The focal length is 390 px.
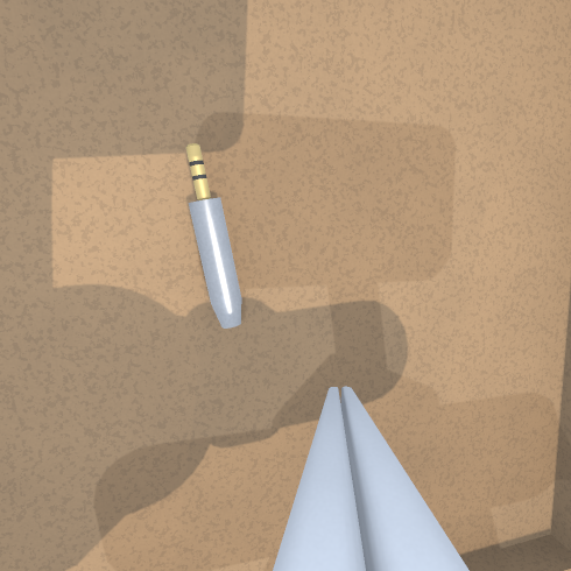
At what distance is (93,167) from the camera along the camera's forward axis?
9.7 cm

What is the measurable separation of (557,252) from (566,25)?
0.244ft

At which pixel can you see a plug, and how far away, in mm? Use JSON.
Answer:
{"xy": [213, 245], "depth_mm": 99}

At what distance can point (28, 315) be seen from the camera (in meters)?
0.099

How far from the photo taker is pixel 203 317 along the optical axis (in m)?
0.110

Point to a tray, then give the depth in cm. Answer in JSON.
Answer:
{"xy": [356, 238], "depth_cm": 11.6}

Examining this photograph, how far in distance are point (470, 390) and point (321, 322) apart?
0.062m

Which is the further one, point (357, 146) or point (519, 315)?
point (519, 315)

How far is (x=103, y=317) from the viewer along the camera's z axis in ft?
0.340

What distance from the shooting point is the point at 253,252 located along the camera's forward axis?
0.110 metres

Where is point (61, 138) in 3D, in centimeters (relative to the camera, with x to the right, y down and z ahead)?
(-5.4, -3.6, 9.5)

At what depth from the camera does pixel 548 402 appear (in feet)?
0.477

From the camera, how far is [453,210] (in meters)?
0.123

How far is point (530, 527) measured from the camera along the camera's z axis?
153 millimetres

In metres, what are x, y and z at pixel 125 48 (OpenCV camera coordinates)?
(-0.039, -0.058, 0.094)

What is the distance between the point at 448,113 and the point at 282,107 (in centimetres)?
5.2

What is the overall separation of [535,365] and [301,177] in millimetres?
110
